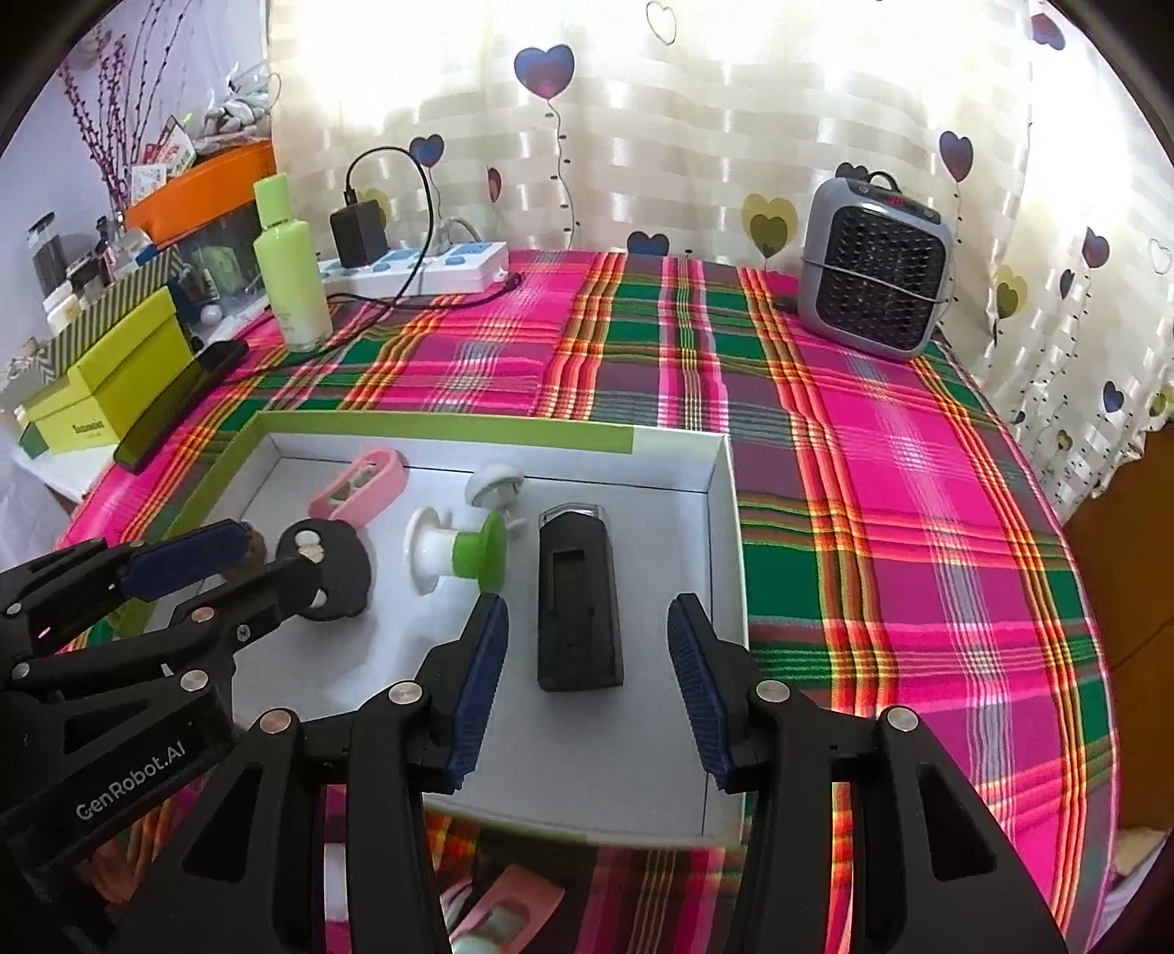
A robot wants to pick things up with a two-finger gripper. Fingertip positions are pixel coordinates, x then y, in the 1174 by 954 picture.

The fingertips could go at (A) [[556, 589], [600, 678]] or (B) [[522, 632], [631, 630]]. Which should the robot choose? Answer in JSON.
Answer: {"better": "B", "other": "too_narrow"}

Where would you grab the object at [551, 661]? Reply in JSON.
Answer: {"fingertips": [[511, 605], [642, 600]]}

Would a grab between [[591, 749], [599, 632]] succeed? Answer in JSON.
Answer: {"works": false, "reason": "misses"}

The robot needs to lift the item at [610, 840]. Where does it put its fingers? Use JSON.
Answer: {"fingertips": [[585, 790], [591, 880]]}

